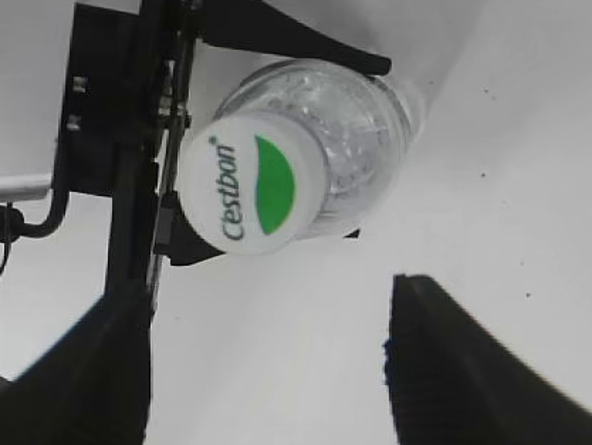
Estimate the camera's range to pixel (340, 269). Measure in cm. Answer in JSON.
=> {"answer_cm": 33.1}
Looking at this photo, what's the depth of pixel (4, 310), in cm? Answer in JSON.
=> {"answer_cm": 37.8}
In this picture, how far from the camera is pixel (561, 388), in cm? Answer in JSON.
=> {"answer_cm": 32.1}
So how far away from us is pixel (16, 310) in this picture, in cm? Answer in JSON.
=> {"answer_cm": 37.7}
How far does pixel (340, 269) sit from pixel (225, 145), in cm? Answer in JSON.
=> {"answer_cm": 19.4}
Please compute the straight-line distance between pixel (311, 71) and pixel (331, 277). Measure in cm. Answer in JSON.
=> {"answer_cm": 14.2}
